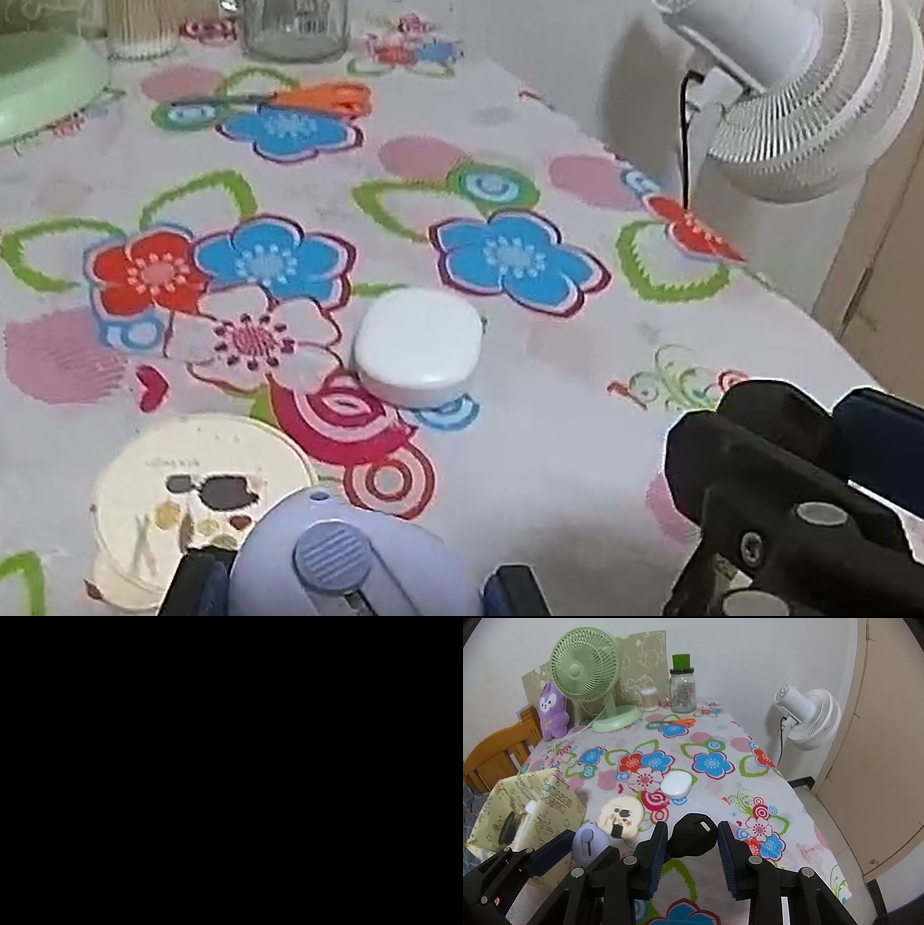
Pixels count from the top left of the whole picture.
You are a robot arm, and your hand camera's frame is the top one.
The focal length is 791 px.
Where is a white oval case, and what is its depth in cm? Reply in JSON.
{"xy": [417, 346], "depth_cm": 28.8}
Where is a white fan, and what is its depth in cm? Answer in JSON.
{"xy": [791, 70], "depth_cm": 63.9}
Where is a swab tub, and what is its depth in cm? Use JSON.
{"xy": [137, 4], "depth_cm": 51.8}
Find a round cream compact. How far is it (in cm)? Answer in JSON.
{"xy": [199, 493], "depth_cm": 24.6}
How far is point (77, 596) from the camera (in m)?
0.227
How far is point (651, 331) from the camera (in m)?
0.326
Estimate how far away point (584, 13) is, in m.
0.755
